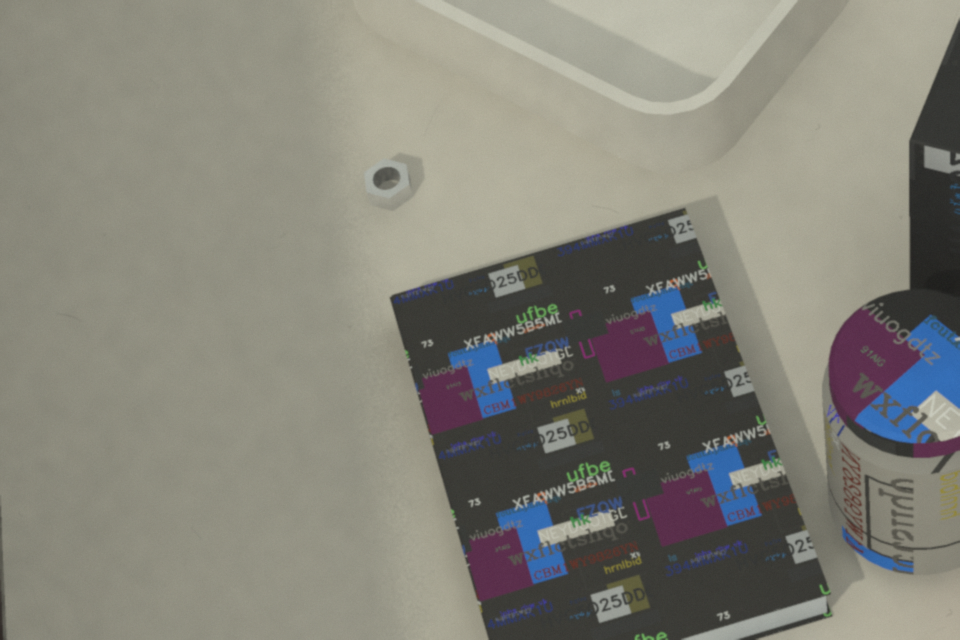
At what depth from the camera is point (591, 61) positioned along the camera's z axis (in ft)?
3.849

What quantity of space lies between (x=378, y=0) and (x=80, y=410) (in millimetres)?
231

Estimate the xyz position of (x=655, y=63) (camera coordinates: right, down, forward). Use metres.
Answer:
(0.079, -0.116, 1.167)

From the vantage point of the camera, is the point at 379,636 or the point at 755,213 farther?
the point at 755,213

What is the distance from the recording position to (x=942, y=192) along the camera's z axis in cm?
95.7

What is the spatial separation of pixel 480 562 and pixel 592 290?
0.133 meters

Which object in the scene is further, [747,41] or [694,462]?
[747,41]

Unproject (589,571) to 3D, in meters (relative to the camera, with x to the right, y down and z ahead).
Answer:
(0.043, 0.099, 1.016)

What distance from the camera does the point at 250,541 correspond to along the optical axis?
1.069 metres

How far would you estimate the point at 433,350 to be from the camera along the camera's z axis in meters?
1.081

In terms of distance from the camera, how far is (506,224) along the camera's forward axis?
1135mm

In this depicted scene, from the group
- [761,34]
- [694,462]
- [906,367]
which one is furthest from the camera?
[761,34]

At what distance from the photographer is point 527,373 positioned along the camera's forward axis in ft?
3.506

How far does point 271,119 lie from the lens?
1185mm

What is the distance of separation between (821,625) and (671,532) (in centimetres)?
6.9

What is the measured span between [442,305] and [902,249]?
0.646 feet

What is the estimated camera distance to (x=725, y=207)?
3.687 ft

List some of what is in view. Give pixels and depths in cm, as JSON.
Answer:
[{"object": "nut", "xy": [386, 174], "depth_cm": 115.4}]
